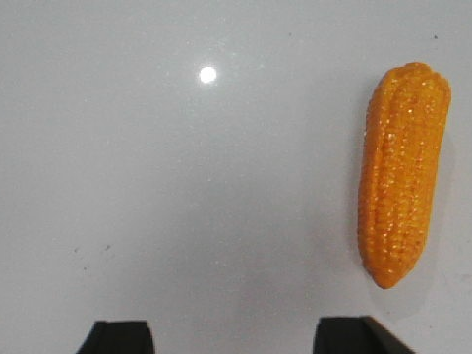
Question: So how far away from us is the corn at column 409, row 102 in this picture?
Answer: 280 mm.

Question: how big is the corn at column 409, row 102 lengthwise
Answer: Around 133 mm long.

